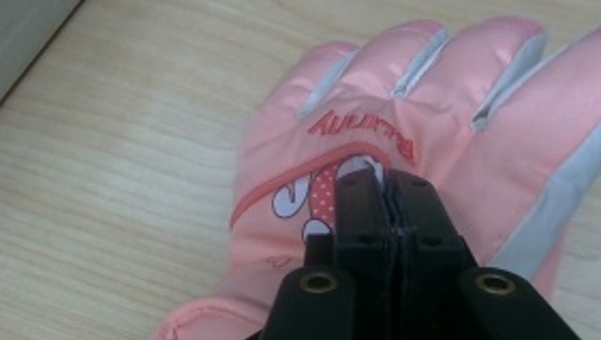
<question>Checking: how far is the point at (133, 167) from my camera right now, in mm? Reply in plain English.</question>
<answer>The depth is 213 millimetres.</answer>
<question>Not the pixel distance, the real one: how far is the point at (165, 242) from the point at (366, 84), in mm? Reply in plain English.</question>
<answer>About 107 millimetres apart.</answer>
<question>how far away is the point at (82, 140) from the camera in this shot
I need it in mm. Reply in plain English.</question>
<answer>Roughly 222 millimetres from the viewpoint.</answer>
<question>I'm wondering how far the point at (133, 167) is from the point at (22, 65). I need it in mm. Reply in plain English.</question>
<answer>It comes to 83 millimetres.</answer>
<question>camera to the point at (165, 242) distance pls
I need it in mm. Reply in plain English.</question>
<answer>Depth: 195 millimetres.</answer>
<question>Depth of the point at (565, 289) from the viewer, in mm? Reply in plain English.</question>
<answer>170 millimetres.</answer>
